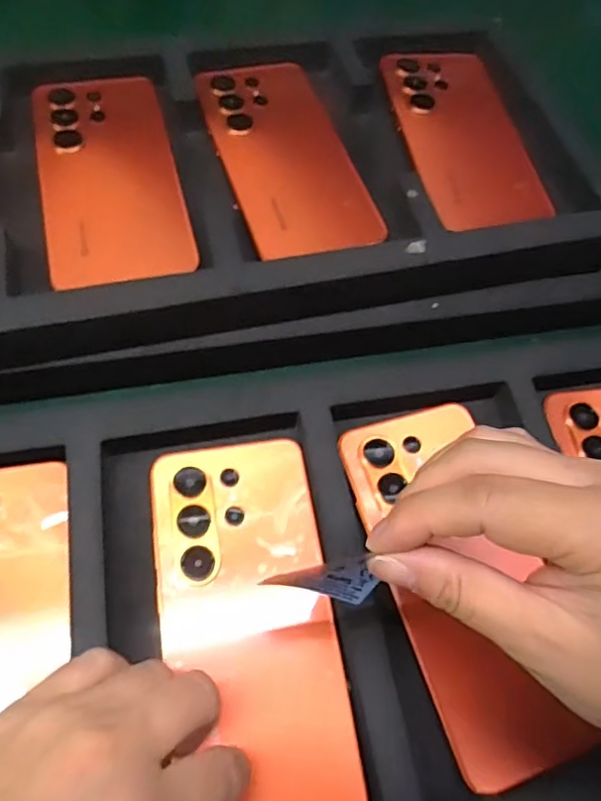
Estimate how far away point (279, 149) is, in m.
0.351
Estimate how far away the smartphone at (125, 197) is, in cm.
33.6
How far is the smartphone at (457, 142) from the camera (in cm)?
37.8
